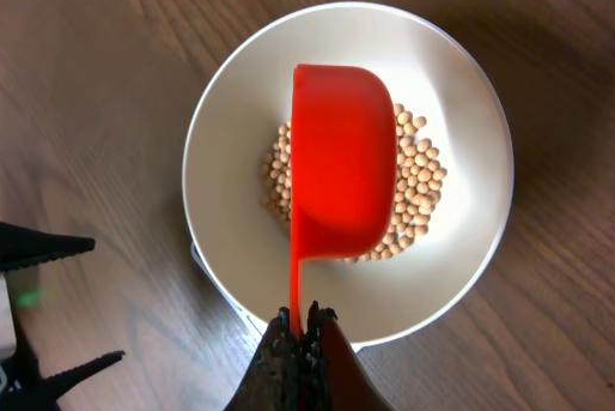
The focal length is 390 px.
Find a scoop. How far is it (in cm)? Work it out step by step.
Position in the image: (341, 125)
Edge pixels: (291, 201), (392, 201)
Apparent span = 392 − 291 = 101 px
Physical span ≈ 2.6 cm
Distance = focal length × physical span / apparent span = 390 × 2.6 / 101 = 10.0 cm
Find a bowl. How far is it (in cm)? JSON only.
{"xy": [389, 294], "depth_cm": 21.2}
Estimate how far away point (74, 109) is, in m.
0.405
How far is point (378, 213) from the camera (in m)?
0.097
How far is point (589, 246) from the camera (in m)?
0.231
